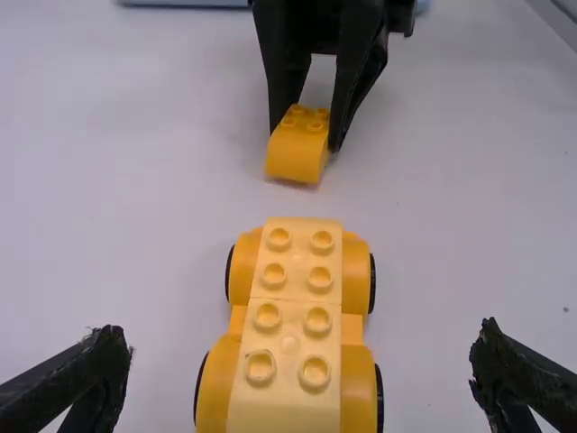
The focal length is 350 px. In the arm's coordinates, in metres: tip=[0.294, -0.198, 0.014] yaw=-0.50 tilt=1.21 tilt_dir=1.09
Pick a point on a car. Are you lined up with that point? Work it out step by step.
Car: pixel (294, 311)
Where the gripper would land if lowered straight down: (301, 366)
Gap right in the picture ~ -0.002 m
Gap up in the picture ~ 0.019 m
Picture right, in the arm's axes = (cos(yaw), sin(yaw)) = (cos(-0.50), sin(-0.50)) = (0.878, -0.479)
Picture up, in the arm's axes = (-sin(yaw), cos(yaw)) = (0.479, 0.878)
Move = gap right * picture right + gap up * picture up = -0.002 * (0.878, -0.479) + 0.019 * (0.479, 0.878) = (0.007, 0.018) m
Goal = tip + move = (0.294, -0.198) + (0.007, 0.018) = (0.301, -0.180) m
Distance to move = sqrt(0.007**2 + 0.018**2) = 0.019 m
Lined up (within 0.02 m)? 0.019 < 0.02, so yes
